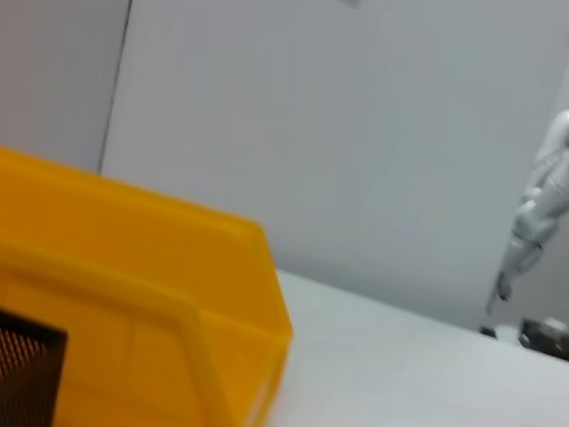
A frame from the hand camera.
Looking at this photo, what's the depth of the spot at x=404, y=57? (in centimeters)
about 75.4 centimeters

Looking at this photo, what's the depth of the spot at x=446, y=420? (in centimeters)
about 57.0 centimeters

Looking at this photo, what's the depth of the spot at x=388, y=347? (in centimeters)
about 66.6 centimeters

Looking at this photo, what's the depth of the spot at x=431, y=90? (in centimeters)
about 75.8 centimeters

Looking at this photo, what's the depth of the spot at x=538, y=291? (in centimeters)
about 249.9 centimeters

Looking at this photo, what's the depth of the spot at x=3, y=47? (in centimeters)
about 58.9 centimeters

